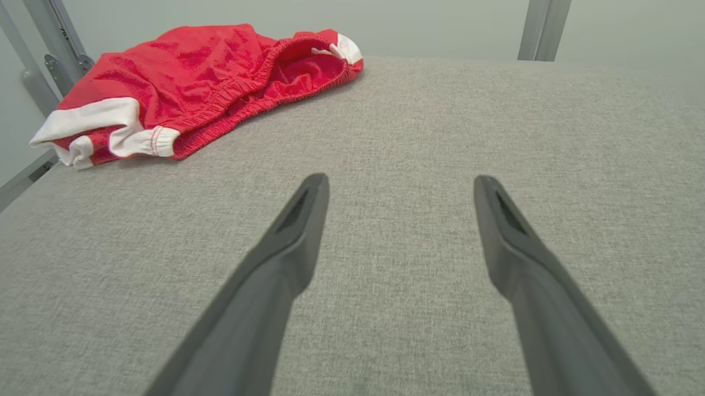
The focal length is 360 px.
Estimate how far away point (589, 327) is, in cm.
6.1
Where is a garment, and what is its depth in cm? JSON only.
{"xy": [168, 94], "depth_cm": 30.9}
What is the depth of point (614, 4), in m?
0.66
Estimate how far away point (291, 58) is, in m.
0.36
